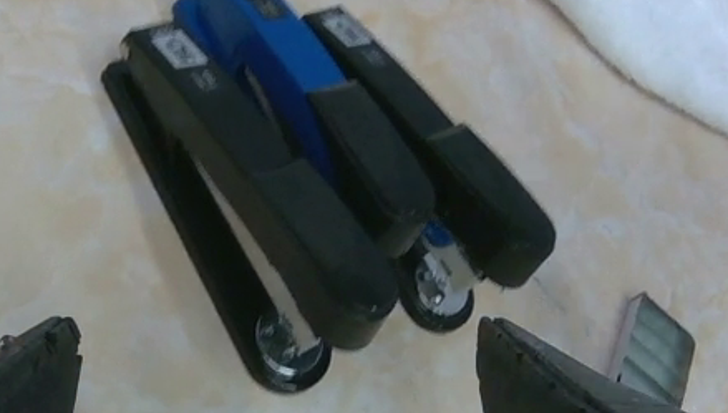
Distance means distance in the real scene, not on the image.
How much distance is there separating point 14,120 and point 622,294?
0.31 m

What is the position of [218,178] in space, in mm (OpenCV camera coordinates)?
(-52, -10, 253)

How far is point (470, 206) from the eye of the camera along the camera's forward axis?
0.28 meters

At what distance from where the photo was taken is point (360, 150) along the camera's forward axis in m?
0.26

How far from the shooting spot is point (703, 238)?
17.75 inches

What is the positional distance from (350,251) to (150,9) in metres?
0.16

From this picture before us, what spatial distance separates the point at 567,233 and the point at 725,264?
12.3cm

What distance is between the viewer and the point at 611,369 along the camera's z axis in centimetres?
36.8

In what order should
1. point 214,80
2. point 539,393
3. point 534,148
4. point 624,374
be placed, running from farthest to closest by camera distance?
point 534,148 > point 624,374 > point 214,80 > point 539,393

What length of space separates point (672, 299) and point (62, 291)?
0.33m

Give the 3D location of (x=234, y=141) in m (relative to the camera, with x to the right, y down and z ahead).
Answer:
(-0.045, -0.022, 0.248)

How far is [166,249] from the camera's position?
27.3 centimetres

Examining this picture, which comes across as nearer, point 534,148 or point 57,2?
point 57,2

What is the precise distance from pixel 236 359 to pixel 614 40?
12.57 inches

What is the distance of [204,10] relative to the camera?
304 millimetres

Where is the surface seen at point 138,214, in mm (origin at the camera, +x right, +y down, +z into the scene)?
(-89, 3, 273)

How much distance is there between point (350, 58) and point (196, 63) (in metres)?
0.07

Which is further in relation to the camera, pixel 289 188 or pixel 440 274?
pixel 440 274

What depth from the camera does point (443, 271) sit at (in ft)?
1.07

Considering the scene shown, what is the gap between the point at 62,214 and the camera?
25.8 centimetres

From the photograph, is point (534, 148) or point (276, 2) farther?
point (534, 148)

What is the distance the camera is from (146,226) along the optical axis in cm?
27.3

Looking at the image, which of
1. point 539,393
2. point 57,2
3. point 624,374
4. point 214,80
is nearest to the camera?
point 539,393
